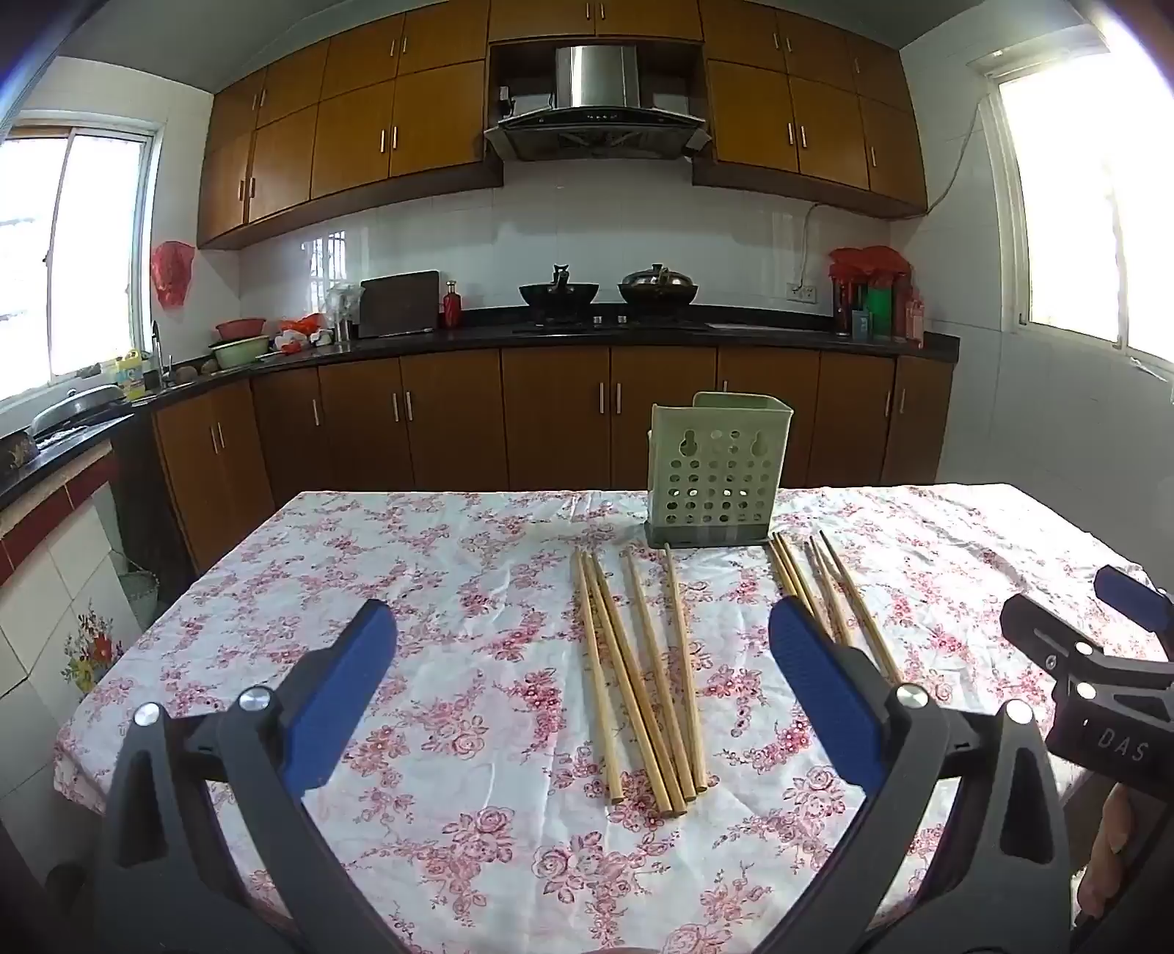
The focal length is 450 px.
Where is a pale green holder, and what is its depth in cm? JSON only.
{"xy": [715, 455], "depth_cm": 39.4}
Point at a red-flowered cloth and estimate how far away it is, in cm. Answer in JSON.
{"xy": [467, 813], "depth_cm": 17.7}
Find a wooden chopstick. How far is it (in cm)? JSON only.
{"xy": [580, 581], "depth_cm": 37.4}
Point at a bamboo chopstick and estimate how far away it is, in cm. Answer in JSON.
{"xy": [674, 588], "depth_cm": 35.8}
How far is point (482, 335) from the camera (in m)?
1.56
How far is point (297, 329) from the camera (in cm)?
183.7
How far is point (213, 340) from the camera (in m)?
1.70
